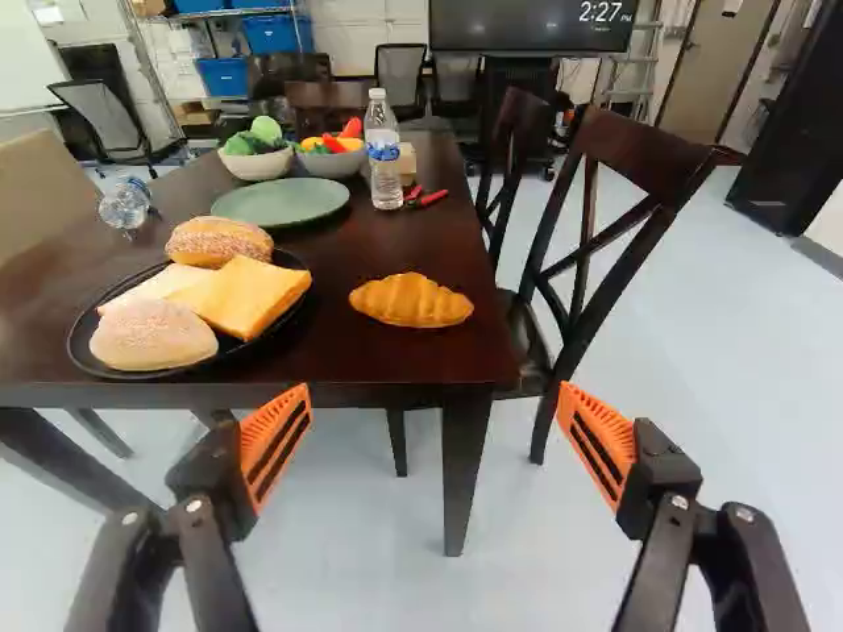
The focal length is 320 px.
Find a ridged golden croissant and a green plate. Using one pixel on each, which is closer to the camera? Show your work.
Ridged golden croissant: at (408, 299), depth: about 34.0 cm
Green plate: at (294, 200), depth: about 65.0 cm
Depths: 34.0 < 65.0
Closer: ridged golden croissant
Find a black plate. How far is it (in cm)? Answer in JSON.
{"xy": [86, 323], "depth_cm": 35.2}
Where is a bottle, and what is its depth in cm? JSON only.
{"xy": [378, 125], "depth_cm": 52.9}
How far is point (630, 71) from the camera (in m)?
3.326
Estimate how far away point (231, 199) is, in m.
0.630
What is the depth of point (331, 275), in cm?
44.2
